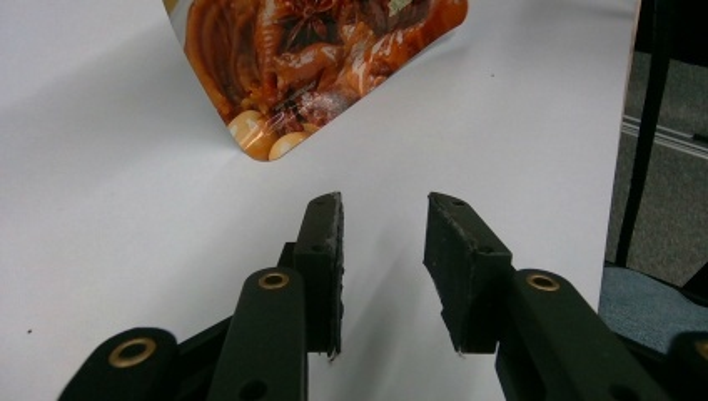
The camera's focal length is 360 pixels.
(1) Determine whether the spot at pixel (593, 231) is positioned at a distance of less than 9 centimeters from the camera. Yes or no?
Solution: No
(2) which is nearer, the spot at pixel (373, 211) or the spot at pixel (481, 136)
Answer in a sentence.
Solution: Looking at the spot at pixel (373, 211) and the spot at pixel (481, 136), the camera sits closer to the spot at pixel (373, 211).
(3) What's the distance to the spot at pixel (463, 309) from the camera position? Answer in a sentence.
Solution: The camera sees the spot at pixel (463, 309) at a depth of 7.4 centimeters.
(4) How much farther away does the spot at pixel (82, 156) sit than the spot at pixel (451, 380)? Answer in a sentence.
Solution: The distance from the camera to the spot at pixel (82, 156) exceeds that to the spot at pixel (451, 380) by 5.8 centimeters.
